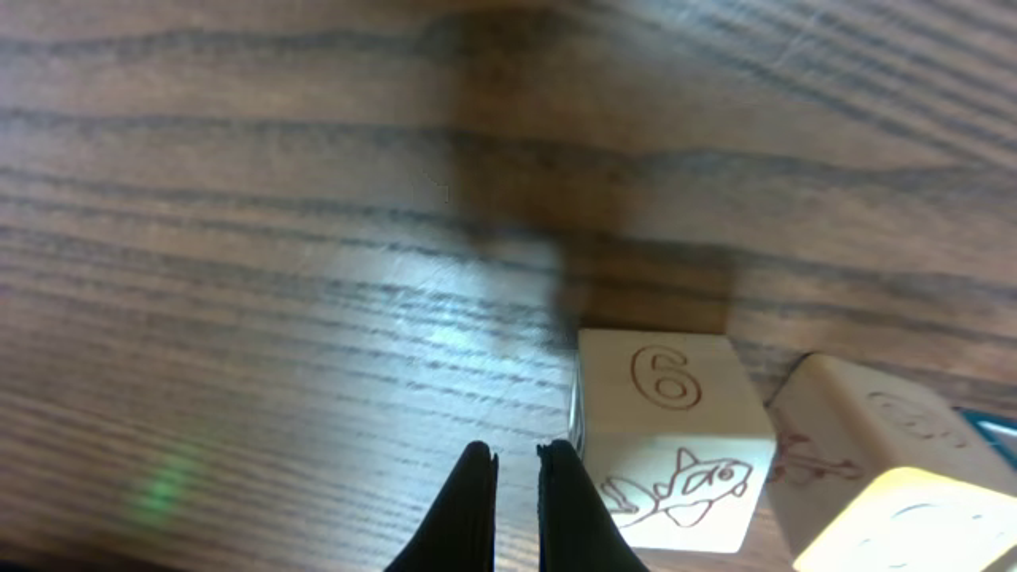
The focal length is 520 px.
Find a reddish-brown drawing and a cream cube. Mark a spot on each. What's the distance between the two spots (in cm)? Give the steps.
Reddish-brown drawing: pixel (669, 388), depth ≈ 9.2 cm
Cream cube: pixel (892, 490), depth ≈ 8.1 cm
Offset across the image ≈ 3.5 cm
Depth offset = 9.2 - 8.1 = 1.1 cm
Distance = √(offset across the image² + depth offset²) = √(3.5² + 1.1²) = 3.7 cm
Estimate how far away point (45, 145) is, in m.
0.097
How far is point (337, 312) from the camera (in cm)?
10.9
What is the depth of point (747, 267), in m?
0.098
